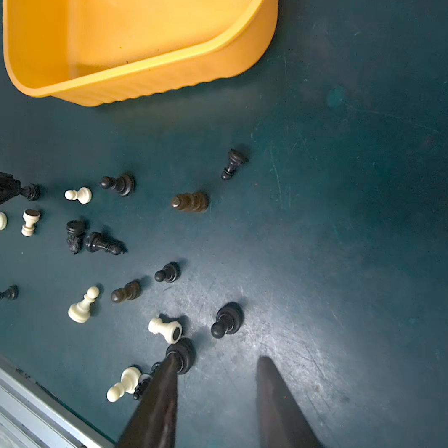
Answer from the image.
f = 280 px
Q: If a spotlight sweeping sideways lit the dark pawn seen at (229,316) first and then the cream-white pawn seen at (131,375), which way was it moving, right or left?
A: left
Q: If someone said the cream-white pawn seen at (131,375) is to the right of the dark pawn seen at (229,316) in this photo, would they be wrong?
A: yes
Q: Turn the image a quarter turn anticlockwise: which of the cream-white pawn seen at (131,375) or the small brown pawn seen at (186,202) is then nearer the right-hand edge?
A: the cream-white pawn
